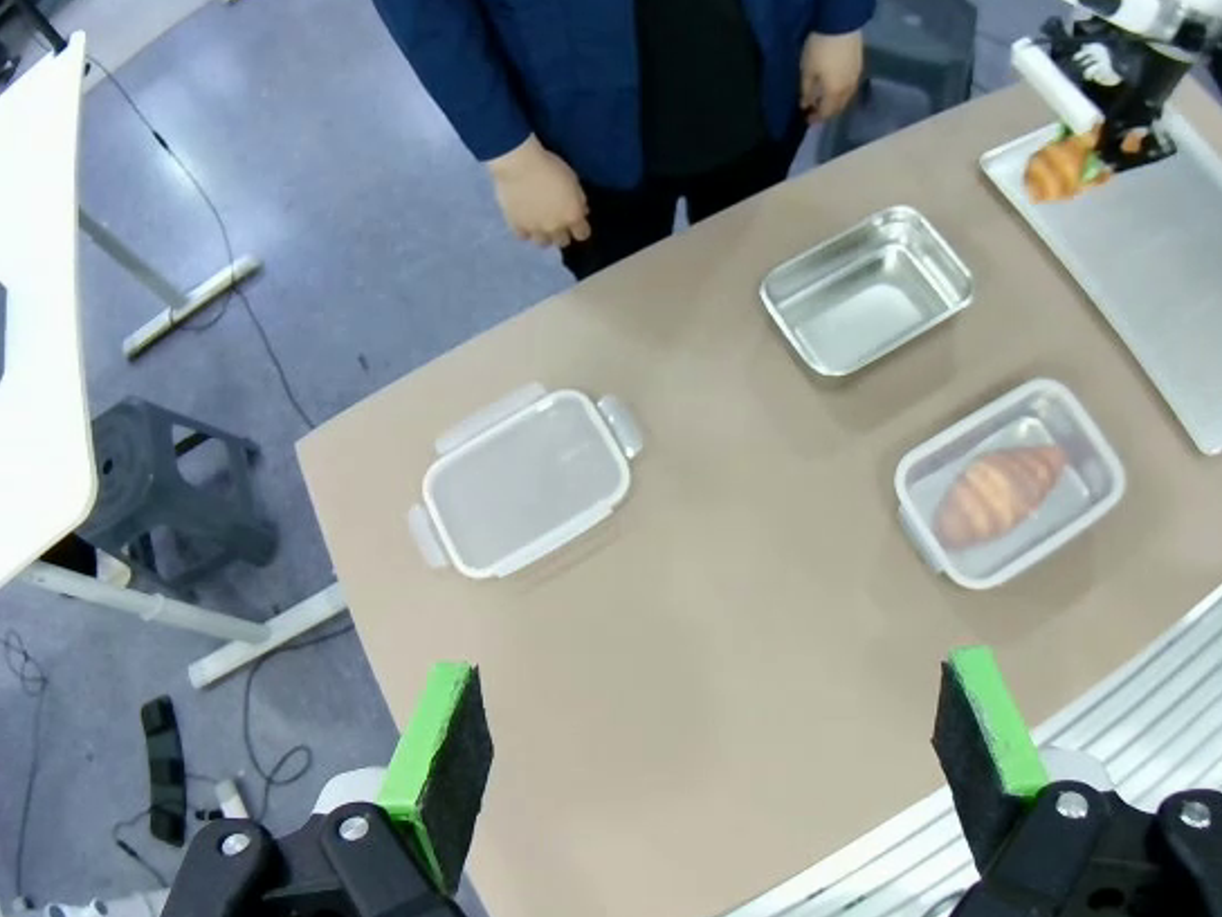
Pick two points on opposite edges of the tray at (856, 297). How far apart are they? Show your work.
Physical size ≈ 18.3 cm
Opposite edges: (787, 336), (948, 246)
Size in pixels = √((948 - 787)² + (336 - 246)²) = 184 px
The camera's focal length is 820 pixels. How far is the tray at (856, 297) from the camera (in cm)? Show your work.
Distance = focal length × physical size / size in pixels = 820 × 18.3 / 184 = 81.6 cm
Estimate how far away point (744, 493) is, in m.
0.740
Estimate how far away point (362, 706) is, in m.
1.590
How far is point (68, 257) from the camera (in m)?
0.950
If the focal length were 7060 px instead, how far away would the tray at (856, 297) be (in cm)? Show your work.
Distance = focal length × physical size / size in pixels = 7060 × 18.3 / 184 = 702.2 cm
